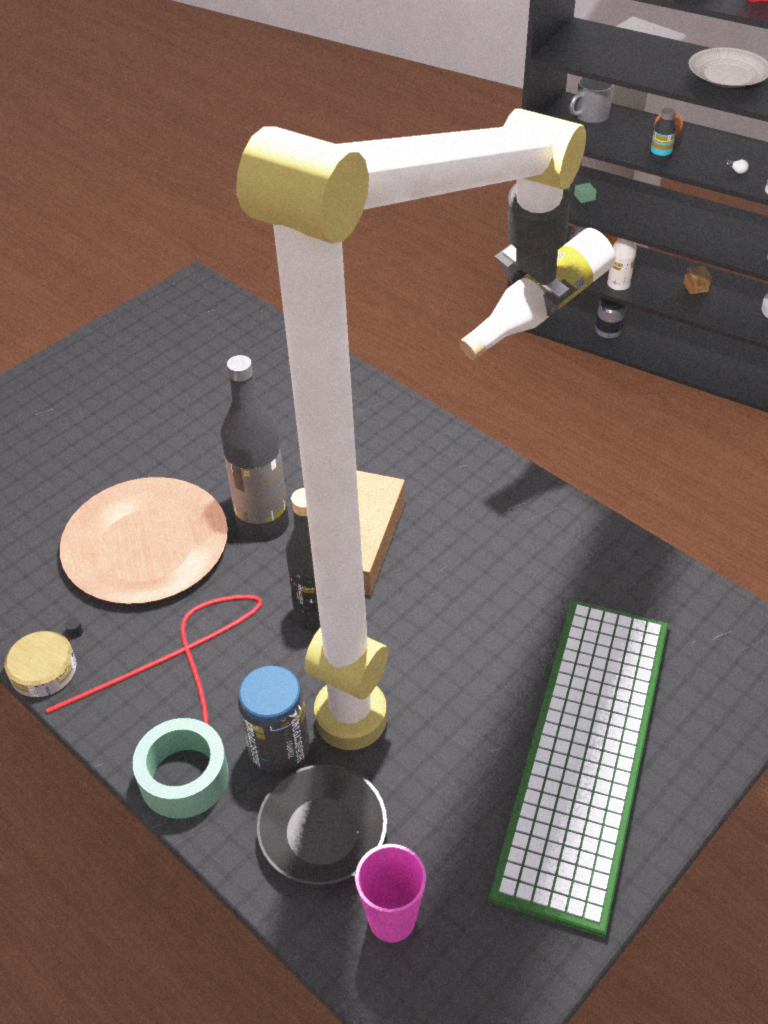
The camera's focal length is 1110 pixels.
Input: Does the gap between the lens and the cup at (391, 888) exceed 200 cm?
Output: nope
Input: Find which of the surface at (154, 967) and the keyboard at (581, 771) lies farther from the camera.
Output: The more distant is the surface at (154, 967).
Input: How far is the surface at (247, 984) from me, looking through this camera?
Output: The depth is 187 cm.
Input: Depth reading at the plate at (320, 824)?
Output: Looks like 130 cm.
Input: Compute the norm of the vector from the plate at (320, 824) to the cup at (391, 888).
Output: Best guess: 12 cm.
Input: How much farther away does the surface at (375, 995) sit than the surface at (333, 191)?
Output: 37 cm farther.
Input: For the log: distance between the keyboard at (581, 771) and the surface at (333, 191)?
Output: Looks like 80 cm.
